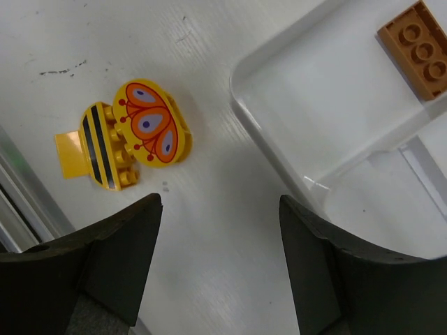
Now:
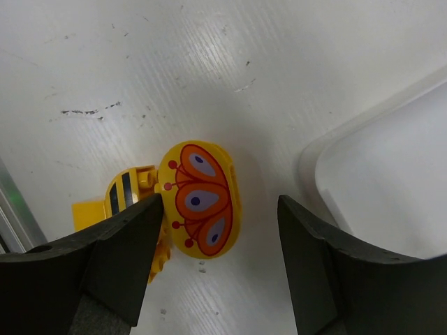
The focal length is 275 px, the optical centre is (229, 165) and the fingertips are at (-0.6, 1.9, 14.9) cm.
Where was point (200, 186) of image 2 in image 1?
[147, 112]
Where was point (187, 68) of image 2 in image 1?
[137, 26]
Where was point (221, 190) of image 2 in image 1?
[162, 111]
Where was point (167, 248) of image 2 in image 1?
[135, 170]
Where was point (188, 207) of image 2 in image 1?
[142, 131]
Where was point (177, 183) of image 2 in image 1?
[129, 115]
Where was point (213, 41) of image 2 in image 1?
[155, 3]
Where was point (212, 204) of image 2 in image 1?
[159, 123]
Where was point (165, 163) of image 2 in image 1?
[116, 102]
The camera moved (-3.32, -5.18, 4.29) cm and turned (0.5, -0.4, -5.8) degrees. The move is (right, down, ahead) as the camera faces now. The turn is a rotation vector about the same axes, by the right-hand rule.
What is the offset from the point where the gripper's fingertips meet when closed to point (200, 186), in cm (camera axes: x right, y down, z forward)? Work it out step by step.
Same point in image 1: (147, 112)
Lens distortion: small
With the camera's turn undone = (147, 112) rotated by (-0.5, 0.4, 5.8) degrees = (155, 107)
Parallax in y = 107 - 186 = -79 px
Pixels from centre = 107 - 165 = -58 px
Depth = (focal length * move down - pixels from centre * move ahead) / parallax = (275 * (-5.18) - (-58) * 4.29) / (-79) = (-1424.5 - (-248.82)) / (-79) = -1175.68 / (-79) = 14.9 cm
Right of the camera = (x - centre x) * depth / focal length = (200 - 229) * 14.9 / 275 = -1.6 cm
Down from the camera = (y - centre y) * depth / focal length = (186 - 165) * 14.9 / 275 = 1.1 cm
From the fingertips = (right, down, depth) - fingertips = (-1.6, 1.1, 14.9) - (-0.6, 1.9, 14.9) = (-1.0, -0.8, 0.0) cm
Between the fingers? maybe
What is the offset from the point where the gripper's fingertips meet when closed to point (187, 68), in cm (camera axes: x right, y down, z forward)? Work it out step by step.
Same point in image 1: (137, 26)
Lens distortion: small
With the camera's turn undone = (137, 26) rotated by (-0.5, 0.4, 5.8) degrees = (154, 21)
Parallax in y = 21 - 68 = -47 px
Pixels from centre = 21 - 165 = -144 px
Depth = (focal length * move down - pixels from centre * move ahead) / parallax = (275 * (-5.18) - (-144) * 4.29) / (-47) = (-1424.5 - (-617.76)) / (-47) = -806.74 / (-47) = 17.2 cm
Right of the camera = (x - centre x) * depth / focal length = (187 - 229) * 17.2 / 275 = -2.6 cm
Down from the camera = (y - centre y) * depth / focal length = (68 - 165) * 17.2 / 275 = -6.1 cm
From the fingertips = (right, down, depth) - fingertips = (-2.6, -6.1, 17.2) - (-0.6, 1.9, 14.9) = (-2.0, -8.0, 2.3) cm
Between the fingers? no
